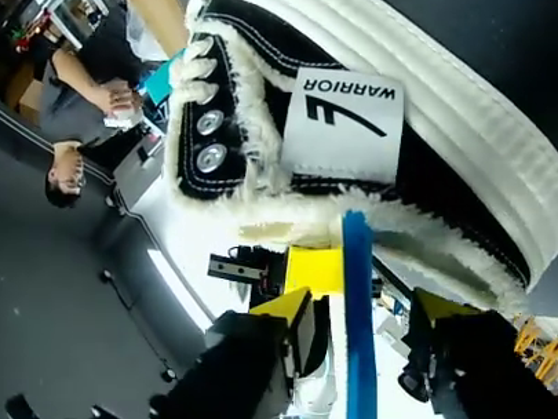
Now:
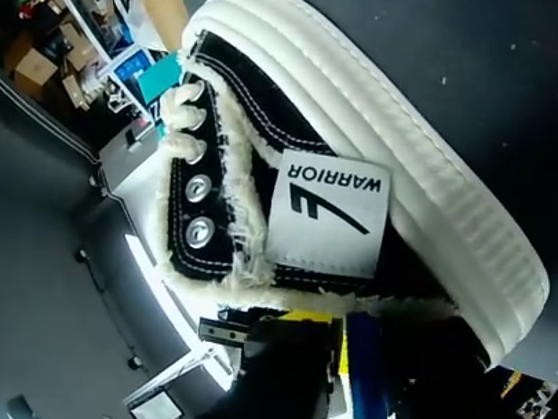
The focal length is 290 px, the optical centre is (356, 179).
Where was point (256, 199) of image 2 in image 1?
[270, 118]
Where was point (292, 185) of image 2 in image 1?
[308, 96]
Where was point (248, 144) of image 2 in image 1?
[260, 76]
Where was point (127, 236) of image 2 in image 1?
[150, 251]
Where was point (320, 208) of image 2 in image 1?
[336, 115]
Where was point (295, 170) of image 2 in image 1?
[310, 83]
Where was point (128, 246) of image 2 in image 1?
[152, 261]
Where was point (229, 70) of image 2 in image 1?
[238, 20]
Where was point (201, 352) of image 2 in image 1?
hidden
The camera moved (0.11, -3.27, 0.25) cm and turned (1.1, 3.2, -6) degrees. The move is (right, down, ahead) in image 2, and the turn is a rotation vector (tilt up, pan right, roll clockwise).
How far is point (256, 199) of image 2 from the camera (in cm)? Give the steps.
Match in image 1: (270, 118)
Lens distortion: small
With the camera's turn undone = (270, 118) rotated by (-1.1, -3.2, 6) degrees = (259, 113)
Disparity in y = 113 - 199 = -86 px
Pixels from centre = 113 - 179 = -66 px
Depth = (focal length · move down - pixels from centre · move ahead) / disparity = (290 · (-3.27) - (-66) · 0.25) / (-86) = (-948.3 - (-16.5)) / (-86) = -931.8 / (-86) = 10.8 cm
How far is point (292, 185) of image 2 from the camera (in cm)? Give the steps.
Match in image 1: (308, 96)
Lens distortion: small
With the camera's turn undone = (308, 96) rotated by (-1.1, -3.2, 6) degrees = (300, 96)
Disparity in y = 96 - 185 = -89 px
Pixels from centre = 96 - 179 = -83 px
Depth = (focal length · move down - pixels from centre · move ahead) / disparity = (290 · (-3.27) - (-83) · 0.25) / (-89) = (-948.3 - (-20.75)) / (-89) = -927.55 / (-89) = 10.4 cm
